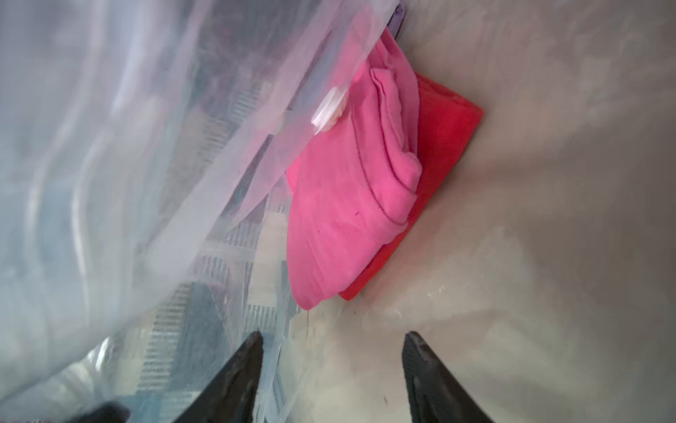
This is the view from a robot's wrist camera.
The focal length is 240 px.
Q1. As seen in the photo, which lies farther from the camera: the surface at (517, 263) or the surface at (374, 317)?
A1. surface at (374, 317)

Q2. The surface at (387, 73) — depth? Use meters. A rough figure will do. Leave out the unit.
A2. 0.19

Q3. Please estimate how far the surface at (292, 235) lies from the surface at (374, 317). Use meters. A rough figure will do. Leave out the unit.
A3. 0.12

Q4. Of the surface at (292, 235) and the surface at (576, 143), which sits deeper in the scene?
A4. surface at (292, 235)

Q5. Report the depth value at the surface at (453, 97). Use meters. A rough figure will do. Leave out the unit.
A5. 0.18

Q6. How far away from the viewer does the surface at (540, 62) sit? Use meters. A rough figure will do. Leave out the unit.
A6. 0.15

